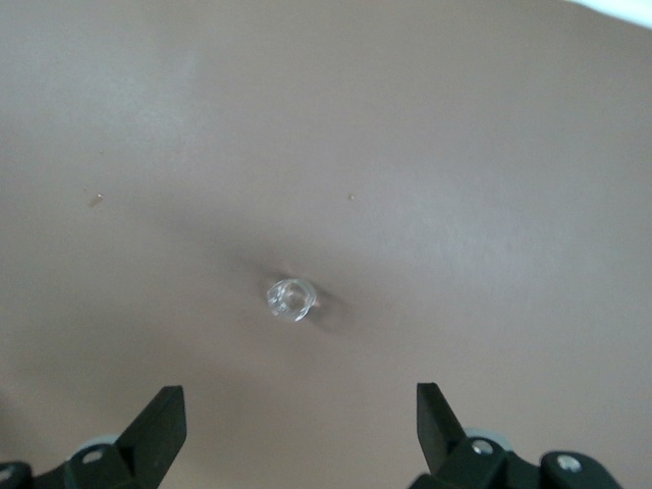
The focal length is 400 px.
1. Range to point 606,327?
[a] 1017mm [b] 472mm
b
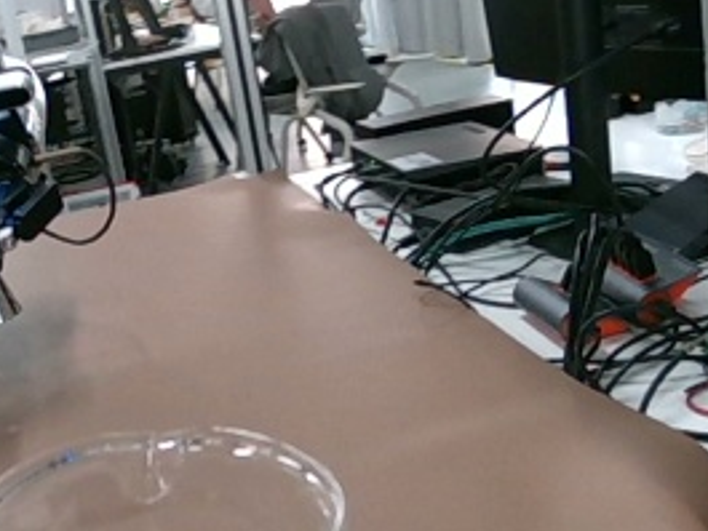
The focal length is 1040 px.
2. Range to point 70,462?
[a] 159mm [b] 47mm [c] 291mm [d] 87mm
a
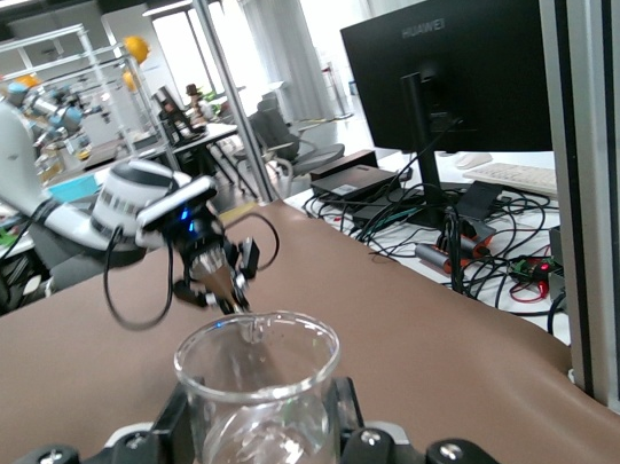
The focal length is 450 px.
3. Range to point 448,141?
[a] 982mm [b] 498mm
a
